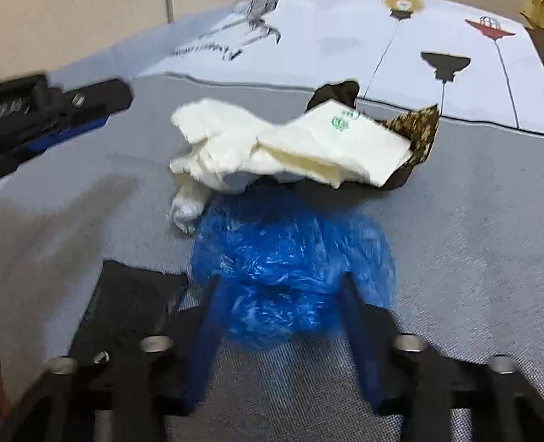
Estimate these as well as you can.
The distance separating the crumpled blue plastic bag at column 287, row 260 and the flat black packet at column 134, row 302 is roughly 9.6 centimetres.
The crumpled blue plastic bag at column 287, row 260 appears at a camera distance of 12.5 centimetres.
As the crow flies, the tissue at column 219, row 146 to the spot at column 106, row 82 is 7.1 centimetres.
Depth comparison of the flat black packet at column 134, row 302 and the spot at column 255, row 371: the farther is the flat black packet at column 134, row 302.
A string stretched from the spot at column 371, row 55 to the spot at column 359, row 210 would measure 20.9 centimetres.
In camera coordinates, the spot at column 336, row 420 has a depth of 11.6 centimetres.
